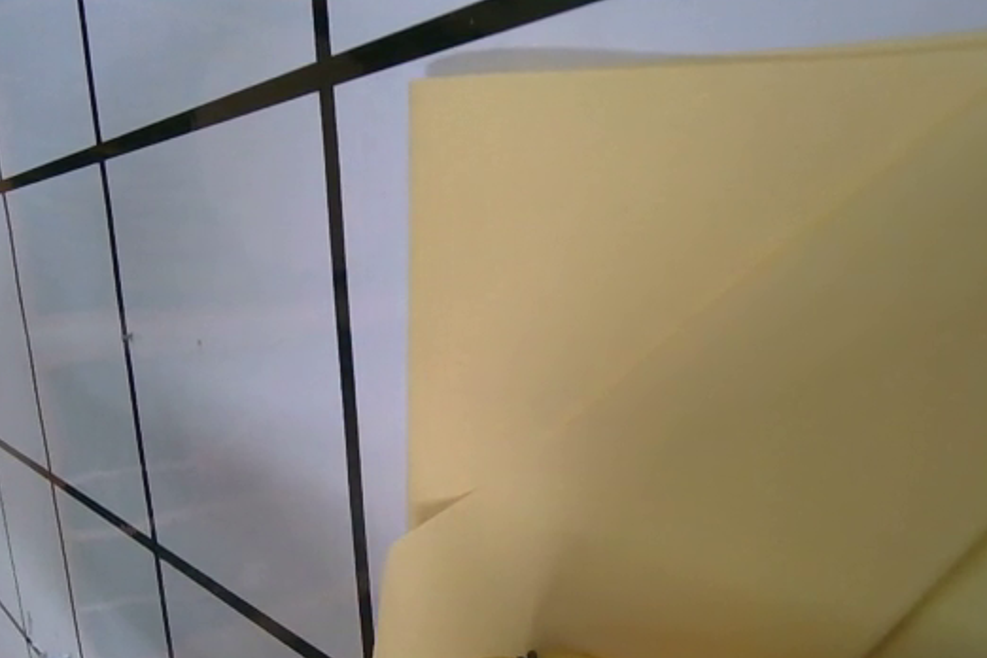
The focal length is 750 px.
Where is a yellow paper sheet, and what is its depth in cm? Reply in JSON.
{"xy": [730, 522], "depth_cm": 7.3}
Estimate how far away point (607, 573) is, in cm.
8.4
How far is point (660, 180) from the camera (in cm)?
7.2
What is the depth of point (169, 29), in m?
0.140
